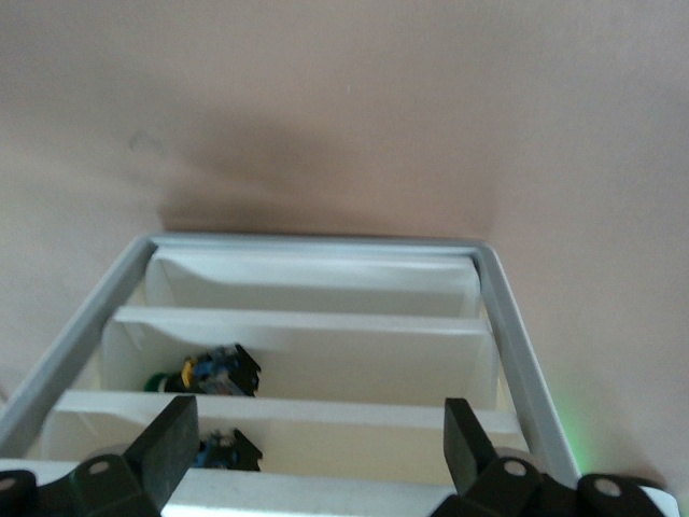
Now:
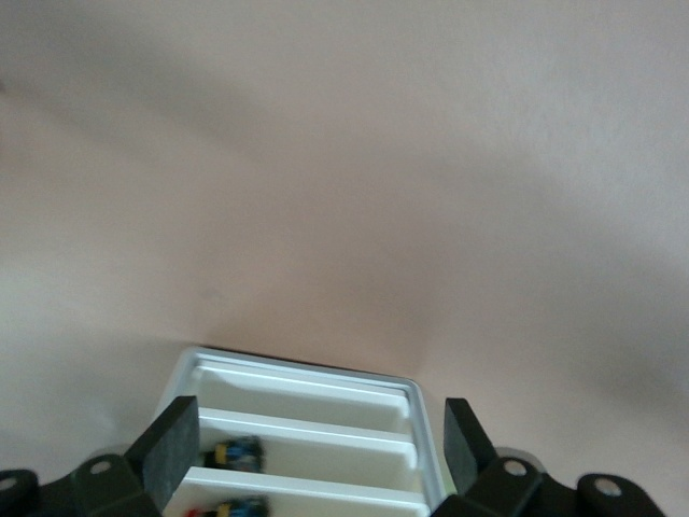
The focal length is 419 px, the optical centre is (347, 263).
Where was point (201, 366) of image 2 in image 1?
[159, 255]
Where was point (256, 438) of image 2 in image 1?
[238, 347]
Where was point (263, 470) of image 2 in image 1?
[252, 391]
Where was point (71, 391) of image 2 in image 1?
[46, 317]
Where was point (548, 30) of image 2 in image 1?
out of view
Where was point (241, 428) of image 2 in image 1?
[209, 331]
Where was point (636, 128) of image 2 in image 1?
out of view
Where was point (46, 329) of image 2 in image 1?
out of view
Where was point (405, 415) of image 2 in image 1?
[474, 290]
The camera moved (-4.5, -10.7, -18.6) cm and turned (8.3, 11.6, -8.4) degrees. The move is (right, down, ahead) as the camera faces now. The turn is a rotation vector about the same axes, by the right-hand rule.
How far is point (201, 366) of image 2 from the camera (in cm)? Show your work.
In image 1: (159, 255)
Lens distortion: small
With the camera's turn undone = (159, 255) rotated by (-8.3, -11.6, 8.4) degrees = (44, 281)
Shift in x = 44 − 201 = -157 px
Pixels from centre = 44 − 347 = -303 px
Depth = (focal length × move right − pixels from centre × move ahead) / shift = (419 × (-4.5) − (-303) × (-18.6)) / (-157) = (-1885.5 − 5635.8) / (-157) = -7521.3 / (-157) = 47.9 cm
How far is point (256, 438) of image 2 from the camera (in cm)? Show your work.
In image 1: (238, 347)
Lens distortion: small
With the camera's turn undone = (238, 347) rotated by (-8.3, -11.6, 8.4) degrees = (117, 396)
Shift in x = 117 − 256 = -139 px
Pixels from centre = 117 − 347 = -230 px
Depth = (focal length × move right − pixels from centre × move ahead) / shift = (419 × (-4.5) − (-230) × (-18.6)) / (-139) = (-1885.5 − 4278) / (-139) = -6163.5 / (-139) = 44.3 cm
